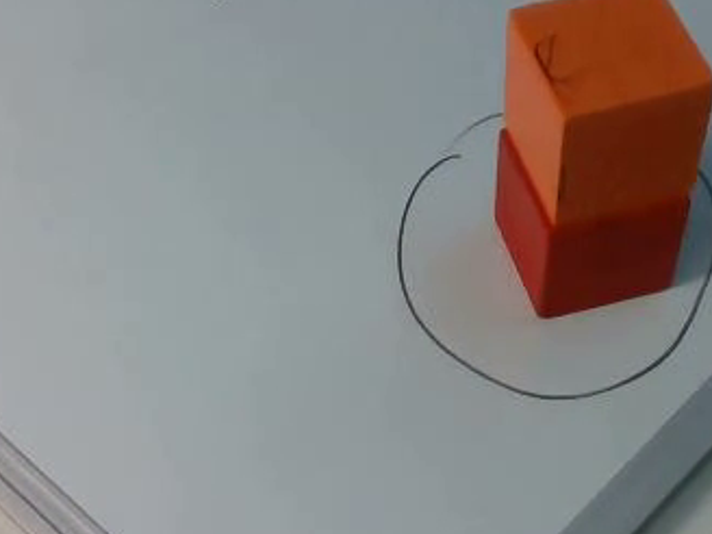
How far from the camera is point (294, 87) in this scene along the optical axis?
56.1 cm

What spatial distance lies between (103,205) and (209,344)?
3.28 inches

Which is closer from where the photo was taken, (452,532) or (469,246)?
(452,532)

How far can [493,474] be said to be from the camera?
0.439 meters

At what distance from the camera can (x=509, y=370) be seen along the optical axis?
0.465 meters

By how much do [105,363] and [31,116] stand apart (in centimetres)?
13.4

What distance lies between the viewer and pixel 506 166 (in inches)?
18.57

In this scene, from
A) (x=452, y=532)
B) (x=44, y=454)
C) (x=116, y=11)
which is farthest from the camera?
(x=116, y=11)

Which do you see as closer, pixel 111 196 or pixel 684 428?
pixel 684 428

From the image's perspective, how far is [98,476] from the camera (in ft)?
1.475

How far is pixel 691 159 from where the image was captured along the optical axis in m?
0.428

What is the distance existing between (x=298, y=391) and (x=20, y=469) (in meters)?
0.098

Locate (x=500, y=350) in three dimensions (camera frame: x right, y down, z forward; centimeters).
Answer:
(5.1, 3.0, 47.0)

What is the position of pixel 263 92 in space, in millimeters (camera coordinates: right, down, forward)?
(-38, -73, 561)

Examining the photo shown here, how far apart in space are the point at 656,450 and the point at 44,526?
0.673 ft

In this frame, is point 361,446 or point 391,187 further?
point 391,187

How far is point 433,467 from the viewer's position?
442mm

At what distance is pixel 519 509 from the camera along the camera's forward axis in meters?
0.430

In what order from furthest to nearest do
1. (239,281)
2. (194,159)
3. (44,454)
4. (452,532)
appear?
(194,159) > (239,281) > (44,454) > (452,532)

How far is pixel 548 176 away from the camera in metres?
0.432

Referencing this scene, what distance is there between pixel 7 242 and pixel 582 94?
23.7 centimetres

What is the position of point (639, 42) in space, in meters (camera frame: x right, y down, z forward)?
(0.088, -0.069, 0.415)

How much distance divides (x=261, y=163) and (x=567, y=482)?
0.608ft
